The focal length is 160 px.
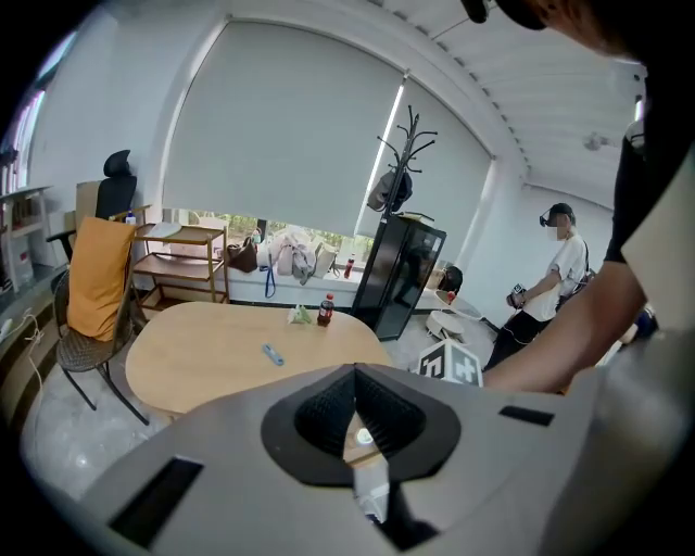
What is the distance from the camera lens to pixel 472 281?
2226mm

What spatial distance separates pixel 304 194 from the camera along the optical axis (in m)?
1.238

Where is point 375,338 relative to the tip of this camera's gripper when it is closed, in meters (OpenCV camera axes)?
(0.114, 0.233, 0.668)

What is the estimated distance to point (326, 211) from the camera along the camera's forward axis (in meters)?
1.359

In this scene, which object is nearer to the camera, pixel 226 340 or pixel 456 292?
pixel 226 340

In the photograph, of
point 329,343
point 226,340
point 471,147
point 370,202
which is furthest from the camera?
point 471,147

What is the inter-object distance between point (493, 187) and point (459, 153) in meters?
0.803

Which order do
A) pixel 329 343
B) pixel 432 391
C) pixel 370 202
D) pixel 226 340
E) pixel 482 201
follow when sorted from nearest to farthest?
pixel 432 391 < pixel 226 340 < pixel 329 343 < pixel 370 202 < pixel 482 201

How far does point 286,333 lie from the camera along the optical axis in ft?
2.074

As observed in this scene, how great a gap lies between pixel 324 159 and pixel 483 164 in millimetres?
2241

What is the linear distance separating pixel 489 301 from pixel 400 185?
9.712 feet

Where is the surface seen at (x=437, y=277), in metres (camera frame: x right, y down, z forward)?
(1.153, -0.037, 2.042)

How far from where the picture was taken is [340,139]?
1.113 meters

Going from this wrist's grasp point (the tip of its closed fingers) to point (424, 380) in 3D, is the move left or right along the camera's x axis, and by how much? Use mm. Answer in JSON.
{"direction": "right", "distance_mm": 34}

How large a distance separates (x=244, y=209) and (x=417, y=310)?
7.244ft

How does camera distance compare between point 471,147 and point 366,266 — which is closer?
point 366,266

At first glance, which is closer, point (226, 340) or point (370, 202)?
point (226, 340)

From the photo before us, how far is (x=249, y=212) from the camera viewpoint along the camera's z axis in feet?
3.770

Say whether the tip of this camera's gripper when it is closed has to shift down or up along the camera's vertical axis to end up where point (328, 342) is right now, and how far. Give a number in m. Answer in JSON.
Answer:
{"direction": "down", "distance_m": 0.210}

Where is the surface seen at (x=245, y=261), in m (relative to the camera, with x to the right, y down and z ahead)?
(-0.776, -0.142, 1.099)

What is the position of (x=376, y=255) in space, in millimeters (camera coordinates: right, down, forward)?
(180, -171, 1128)

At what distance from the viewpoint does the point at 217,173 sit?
0.923m

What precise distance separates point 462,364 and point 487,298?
11.074 feet

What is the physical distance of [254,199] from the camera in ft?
3.679

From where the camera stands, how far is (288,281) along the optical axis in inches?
51.38

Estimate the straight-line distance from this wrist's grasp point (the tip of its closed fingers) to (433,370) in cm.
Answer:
13.1

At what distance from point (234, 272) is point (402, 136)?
190.8 centimetres
